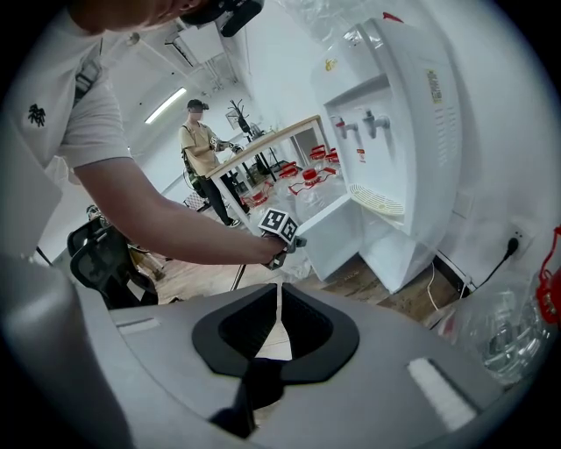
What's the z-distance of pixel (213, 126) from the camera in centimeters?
about 330.3 cm
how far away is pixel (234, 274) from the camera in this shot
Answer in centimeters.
about 109.7 cm
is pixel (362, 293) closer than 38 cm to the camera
nope
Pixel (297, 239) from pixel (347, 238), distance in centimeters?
about 33.8 cm
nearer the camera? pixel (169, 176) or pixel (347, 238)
pixel (347, 238)
